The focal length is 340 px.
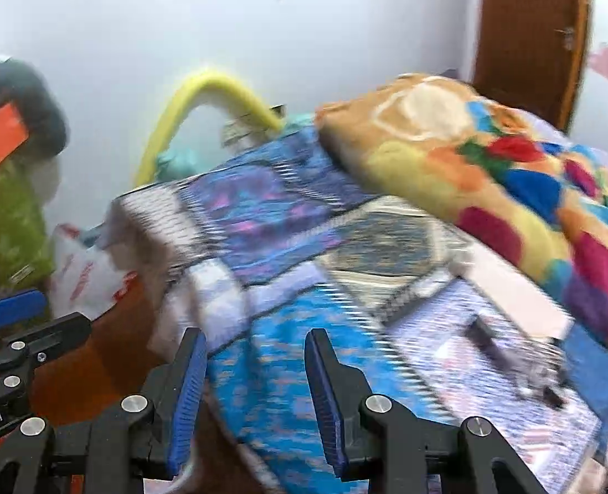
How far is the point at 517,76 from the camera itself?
2.078 m

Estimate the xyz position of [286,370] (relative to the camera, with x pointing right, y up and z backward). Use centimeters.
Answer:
(-1.8, -14.2, -37.6)

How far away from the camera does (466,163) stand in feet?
2.065

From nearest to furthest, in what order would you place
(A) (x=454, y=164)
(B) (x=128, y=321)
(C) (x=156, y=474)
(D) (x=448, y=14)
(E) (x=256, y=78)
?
(C) (x=156, y=474) < (A) (x=454, y=164) < (B) (x=128, y=321) < (E) (x=256, y=78) < (D) (x=448, y=14)

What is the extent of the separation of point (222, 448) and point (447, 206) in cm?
70.7

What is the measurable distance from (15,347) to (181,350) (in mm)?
83

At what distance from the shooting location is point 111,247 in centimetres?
63.7

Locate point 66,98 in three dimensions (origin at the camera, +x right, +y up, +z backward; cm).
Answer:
(-71.8, 48.0, -80.2)

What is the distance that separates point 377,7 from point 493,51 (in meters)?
1.362

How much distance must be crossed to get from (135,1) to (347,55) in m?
1.074

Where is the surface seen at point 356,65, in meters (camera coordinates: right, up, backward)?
(0.309, 0.954, -1.614)

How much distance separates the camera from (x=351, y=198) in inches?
23.20

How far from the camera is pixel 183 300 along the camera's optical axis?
1.420 feet

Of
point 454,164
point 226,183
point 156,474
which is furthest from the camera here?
point 454,164

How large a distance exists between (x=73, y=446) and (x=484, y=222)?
62.4 cm

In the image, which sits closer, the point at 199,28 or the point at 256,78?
the point at 199,28

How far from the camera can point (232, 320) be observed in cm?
41.7

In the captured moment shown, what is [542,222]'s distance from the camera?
51.2cm

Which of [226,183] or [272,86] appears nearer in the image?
[226,183]

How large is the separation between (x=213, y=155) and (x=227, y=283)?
40.33 inches

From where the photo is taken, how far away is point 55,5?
60.6 cm

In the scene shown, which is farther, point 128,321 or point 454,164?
point 128,321

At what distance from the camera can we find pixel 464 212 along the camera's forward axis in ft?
1.863
